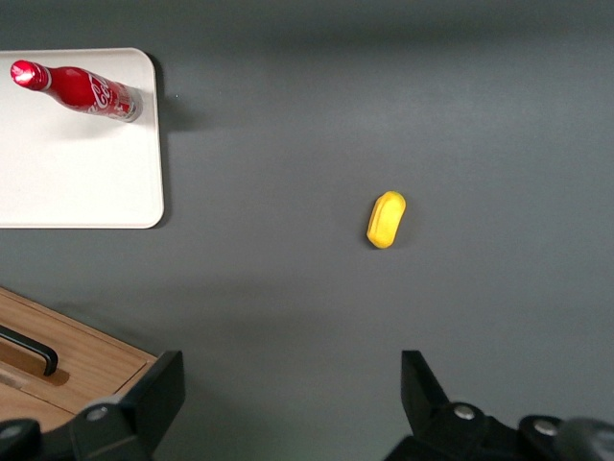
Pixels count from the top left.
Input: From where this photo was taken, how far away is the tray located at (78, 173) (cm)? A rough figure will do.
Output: 58
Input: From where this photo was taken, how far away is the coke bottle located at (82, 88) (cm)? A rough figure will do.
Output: 44
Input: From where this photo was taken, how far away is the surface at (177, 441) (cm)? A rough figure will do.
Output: 64
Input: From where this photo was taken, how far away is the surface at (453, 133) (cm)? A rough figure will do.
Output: 55
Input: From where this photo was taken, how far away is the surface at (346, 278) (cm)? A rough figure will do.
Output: 59
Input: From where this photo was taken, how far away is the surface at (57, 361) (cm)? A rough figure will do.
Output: 51
